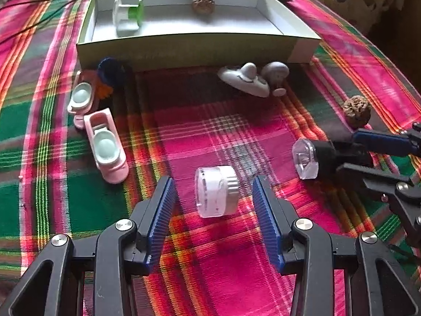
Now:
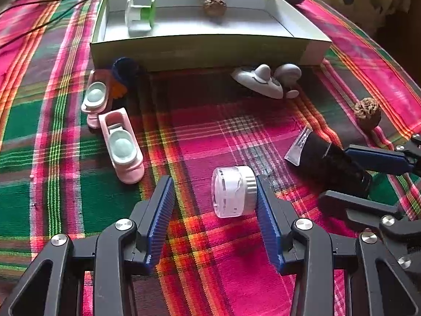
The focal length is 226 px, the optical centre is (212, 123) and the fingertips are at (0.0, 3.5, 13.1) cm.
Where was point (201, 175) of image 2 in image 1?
[184, 175]
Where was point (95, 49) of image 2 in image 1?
[81, 50]
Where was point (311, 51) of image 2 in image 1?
[301, 49]
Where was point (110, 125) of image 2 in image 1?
[95, 126]
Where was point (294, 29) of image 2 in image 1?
[284, 27]
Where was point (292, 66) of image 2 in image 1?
[279, 64]
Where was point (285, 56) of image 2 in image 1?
[273, 54]
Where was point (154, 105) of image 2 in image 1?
[140, 106]
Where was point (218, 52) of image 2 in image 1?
[206, 51]
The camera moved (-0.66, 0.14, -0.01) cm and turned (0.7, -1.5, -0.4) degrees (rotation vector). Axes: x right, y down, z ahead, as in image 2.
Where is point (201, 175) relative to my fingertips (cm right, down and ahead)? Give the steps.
In image 1: (184, 175)
Lens distortion: small
With the camera's turn undone = (184, 175) rotated by (-0.7, 1.5, 0.4) degrees = (190, 178)
Disparity in x = 190 - 201 = -11 px
Pixels from centre = 190 - 212 = -22 px
Depth = (focal length × move right - pixels from centre × move ahead) / disparity = (226 × (-0.66) - (-22) × (-0.01)) / (-11) = (-149.16 - 0.22) / (-11) = -149.38 / (-11) = 13.6 cm
Right of the camera = (x - centre x) × depth / focal length = (201 - 212) × 13.6 / 226 = -0.7 cm
Down from the camera = (y - centre y) × depth / focal length = (175 - 123) × 13.6 / 226 = 3.1 cm
Offset = (right, down, depth) - fingertips = (-0.7, 3.1, 13.6) - (0.0, 3.5, 13.1) = (-0.7, -0.4, 0.5) cm
Would closing now pinch that exact spot? maybe
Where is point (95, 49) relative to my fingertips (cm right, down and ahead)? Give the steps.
In image 1: (81, 50)
Lens distortion: too large to triangulate
Depth ≈ 14.7 cm
Right of the camera ≈ -8.9 cm
Down from the camera ≈ -5.6 cm
Offset = (right, down, depth) - fingertips = (-8.9, -5.6, 14.7) - (0.0, 3.5, 13.1) = (-8.9, -9.1, 1.6) cm
Would closing now pinch that exact spot? no
